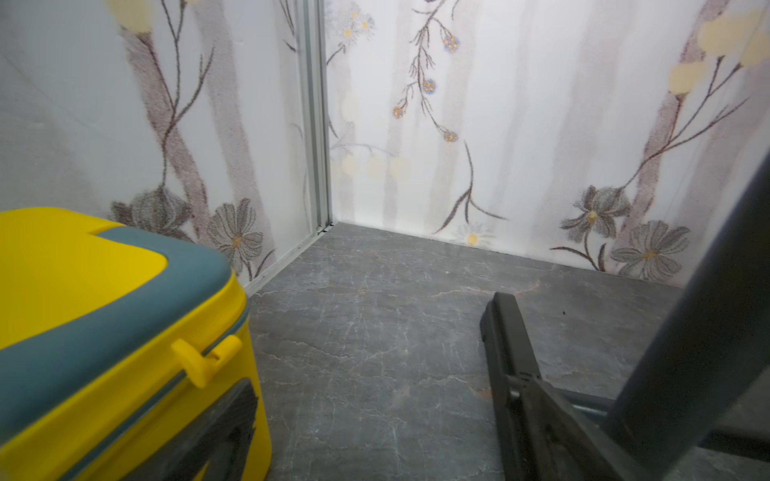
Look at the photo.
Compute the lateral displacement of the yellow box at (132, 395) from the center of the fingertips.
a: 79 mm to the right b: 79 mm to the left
b

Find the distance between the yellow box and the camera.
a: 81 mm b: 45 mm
a

